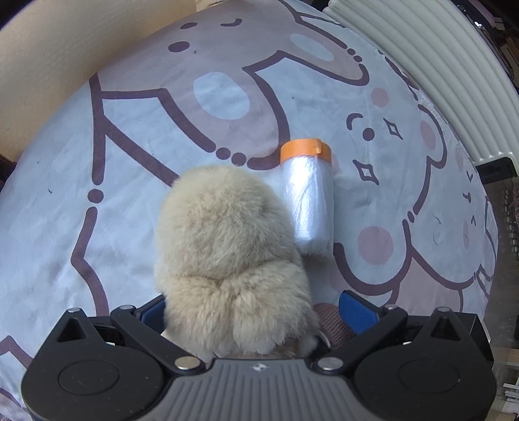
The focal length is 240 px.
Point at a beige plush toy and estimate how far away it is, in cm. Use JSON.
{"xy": [231, 278], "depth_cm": 11.7}
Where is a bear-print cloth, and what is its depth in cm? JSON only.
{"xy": [240, 78], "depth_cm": 20.8}
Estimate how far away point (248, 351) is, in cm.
11.6
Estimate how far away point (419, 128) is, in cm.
28.1
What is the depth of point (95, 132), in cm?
16.8
